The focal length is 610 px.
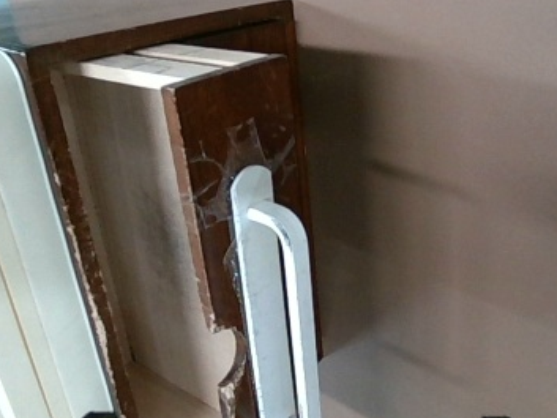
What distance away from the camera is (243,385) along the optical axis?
1.256 ft

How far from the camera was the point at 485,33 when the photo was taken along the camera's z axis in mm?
366

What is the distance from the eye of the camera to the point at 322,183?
52.5cm

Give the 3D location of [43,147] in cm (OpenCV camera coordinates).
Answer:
(-13.5, -3.6, 36.8)

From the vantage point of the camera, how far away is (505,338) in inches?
17.55

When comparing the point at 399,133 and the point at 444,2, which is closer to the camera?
the point at 444,2

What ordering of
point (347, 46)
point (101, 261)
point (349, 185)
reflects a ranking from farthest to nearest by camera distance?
point (101, 261) > point (349, 185) > point (347, 46)

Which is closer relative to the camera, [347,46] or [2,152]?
[2,152]

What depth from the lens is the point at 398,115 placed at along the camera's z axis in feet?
1.435

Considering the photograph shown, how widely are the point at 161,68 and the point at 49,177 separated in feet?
0.333

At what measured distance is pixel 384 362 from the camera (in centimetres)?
56.0

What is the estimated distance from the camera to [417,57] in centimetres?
40.7

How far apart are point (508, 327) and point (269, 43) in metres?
0.278

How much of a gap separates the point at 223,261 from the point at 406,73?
18.7cm

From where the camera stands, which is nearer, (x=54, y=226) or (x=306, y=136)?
(x=54, y=226)

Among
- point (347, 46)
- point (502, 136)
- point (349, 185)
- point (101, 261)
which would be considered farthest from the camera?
point (101, 261)

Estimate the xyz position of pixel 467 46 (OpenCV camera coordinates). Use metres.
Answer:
(0.120, -0.103, 0.377)

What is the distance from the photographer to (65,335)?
1.357 ft

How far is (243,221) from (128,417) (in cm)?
20.7

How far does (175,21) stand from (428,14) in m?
0.164

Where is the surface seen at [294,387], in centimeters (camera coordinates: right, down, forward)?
(1.1, 11.9, 41.3)

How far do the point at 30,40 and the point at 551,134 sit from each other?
0.316 meters

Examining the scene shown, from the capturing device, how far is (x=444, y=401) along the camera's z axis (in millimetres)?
522
